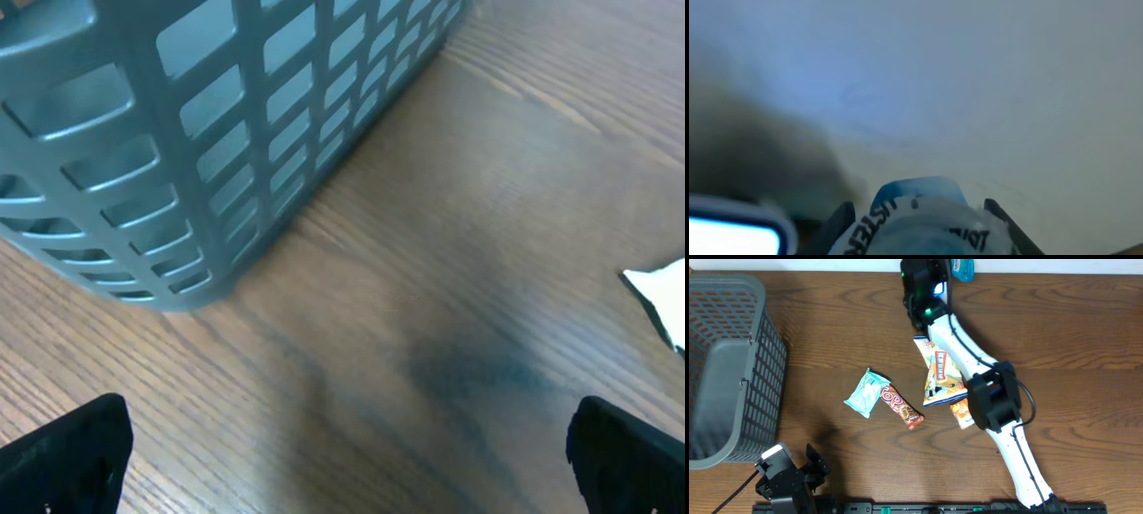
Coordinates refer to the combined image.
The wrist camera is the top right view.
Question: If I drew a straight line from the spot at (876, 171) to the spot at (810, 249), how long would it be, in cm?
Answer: 16.6 centimetres

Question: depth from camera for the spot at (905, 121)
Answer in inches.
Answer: 8.1 inches

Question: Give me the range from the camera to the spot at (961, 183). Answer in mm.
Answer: 272 millimetres

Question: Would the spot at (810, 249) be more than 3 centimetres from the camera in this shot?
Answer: yes

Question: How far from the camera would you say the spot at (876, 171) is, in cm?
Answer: 23.0 centimetres

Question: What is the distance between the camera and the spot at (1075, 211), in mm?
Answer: 390 millimetres

